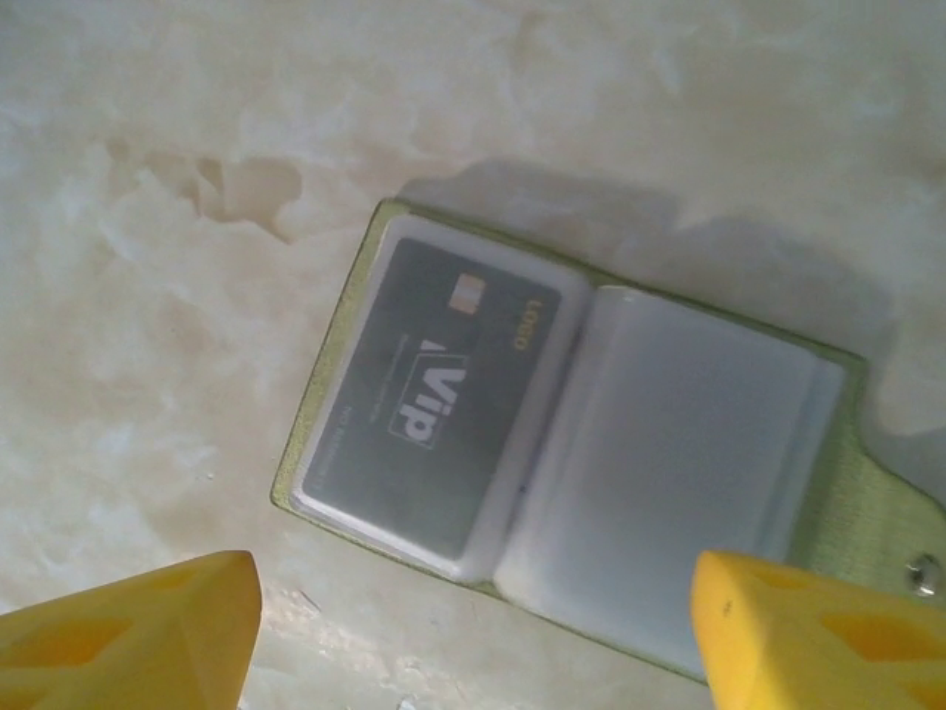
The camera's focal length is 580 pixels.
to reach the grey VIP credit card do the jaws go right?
nope
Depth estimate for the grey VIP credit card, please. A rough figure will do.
around 18 cm
